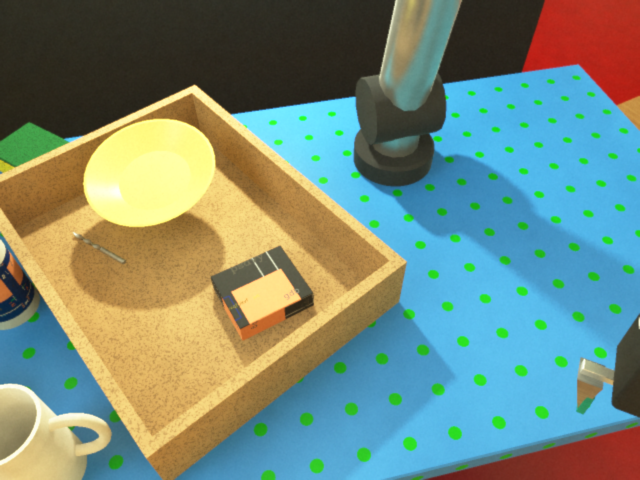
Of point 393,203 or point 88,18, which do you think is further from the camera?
point 88,18

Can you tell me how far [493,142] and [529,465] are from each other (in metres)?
0.760

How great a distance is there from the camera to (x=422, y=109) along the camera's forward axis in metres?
0.659

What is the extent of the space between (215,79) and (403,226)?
0.474 metres

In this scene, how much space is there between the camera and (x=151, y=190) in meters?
0.650

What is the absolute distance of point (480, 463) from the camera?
0.528 m

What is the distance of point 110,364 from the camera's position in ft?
1.867

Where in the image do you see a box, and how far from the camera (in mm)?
(262, 292), 594 mm

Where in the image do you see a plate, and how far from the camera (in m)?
(149,172), 0.663 m

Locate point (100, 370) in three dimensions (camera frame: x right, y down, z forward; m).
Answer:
(-0.194, 0.116, 0.487)

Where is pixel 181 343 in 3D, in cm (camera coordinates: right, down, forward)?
(-14.7, 11.0, 58.4)

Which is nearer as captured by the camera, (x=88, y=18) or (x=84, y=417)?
(x=84, y=417)

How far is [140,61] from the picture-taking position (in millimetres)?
903

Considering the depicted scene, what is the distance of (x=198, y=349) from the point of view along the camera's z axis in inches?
22.81

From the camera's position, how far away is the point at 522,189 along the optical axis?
730 mm

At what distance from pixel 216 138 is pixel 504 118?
426mm

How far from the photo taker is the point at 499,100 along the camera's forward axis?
851mm

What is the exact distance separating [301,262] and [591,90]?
0.564m

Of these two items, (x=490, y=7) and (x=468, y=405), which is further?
(x=490, y=7)
